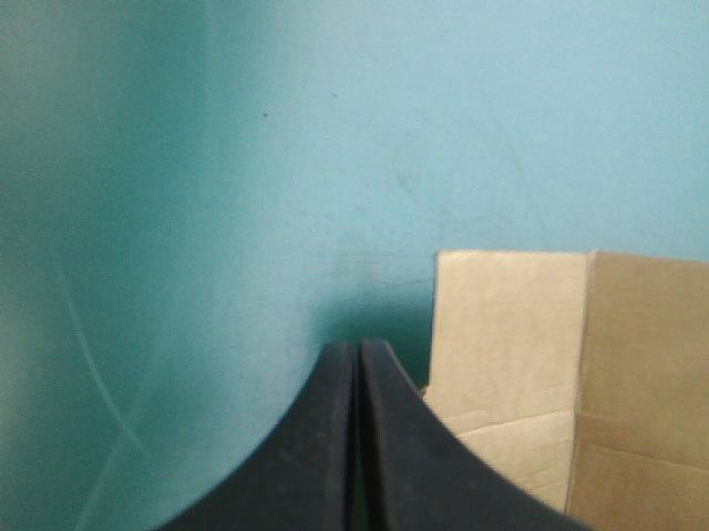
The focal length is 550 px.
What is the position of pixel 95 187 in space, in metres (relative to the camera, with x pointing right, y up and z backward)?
(-0.133, 0.026, -0.288)

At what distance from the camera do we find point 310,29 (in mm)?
345

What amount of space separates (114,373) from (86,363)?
0.014 metres

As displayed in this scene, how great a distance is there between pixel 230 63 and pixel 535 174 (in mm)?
213

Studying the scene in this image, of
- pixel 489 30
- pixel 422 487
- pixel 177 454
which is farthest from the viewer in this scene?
pixel 489 30

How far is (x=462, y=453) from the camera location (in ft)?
0.247

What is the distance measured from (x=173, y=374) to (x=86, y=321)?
50 mm

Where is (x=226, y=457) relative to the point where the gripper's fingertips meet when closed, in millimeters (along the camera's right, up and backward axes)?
(-65, -81, -162)

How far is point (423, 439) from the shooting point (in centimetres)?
7.8

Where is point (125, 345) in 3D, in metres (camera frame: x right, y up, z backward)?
(-0.113, -0.054, -0.277)

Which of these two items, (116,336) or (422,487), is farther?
(116,336)

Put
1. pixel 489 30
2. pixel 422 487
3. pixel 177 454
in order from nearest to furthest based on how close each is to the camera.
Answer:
1. pixel 422 487
2. pixel 177 454
3. pixel 489 30

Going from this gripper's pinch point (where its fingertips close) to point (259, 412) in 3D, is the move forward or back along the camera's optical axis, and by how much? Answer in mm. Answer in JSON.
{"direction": "forward", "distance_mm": 172}

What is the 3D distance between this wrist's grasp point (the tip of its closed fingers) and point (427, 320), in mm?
217

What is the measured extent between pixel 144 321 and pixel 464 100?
0.800ft

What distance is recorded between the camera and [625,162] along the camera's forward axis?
15.89 inches

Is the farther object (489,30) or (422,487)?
(489,30)

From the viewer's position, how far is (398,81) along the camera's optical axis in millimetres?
357

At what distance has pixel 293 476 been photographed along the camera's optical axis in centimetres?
7.0

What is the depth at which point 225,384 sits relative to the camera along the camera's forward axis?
28.9 centimetres

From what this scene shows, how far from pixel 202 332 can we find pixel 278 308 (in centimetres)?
4.2

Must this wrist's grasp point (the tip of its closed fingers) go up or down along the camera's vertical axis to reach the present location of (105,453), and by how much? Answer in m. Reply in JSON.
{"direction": "down", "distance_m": 0.072}

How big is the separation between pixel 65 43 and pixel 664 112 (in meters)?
0.412

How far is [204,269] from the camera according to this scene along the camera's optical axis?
29.6 centimetres

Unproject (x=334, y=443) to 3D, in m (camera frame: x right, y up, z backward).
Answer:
(-0.002, -0.029, -0.078)

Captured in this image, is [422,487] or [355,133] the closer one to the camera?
[422,487]

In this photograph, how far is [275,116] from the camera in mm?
325
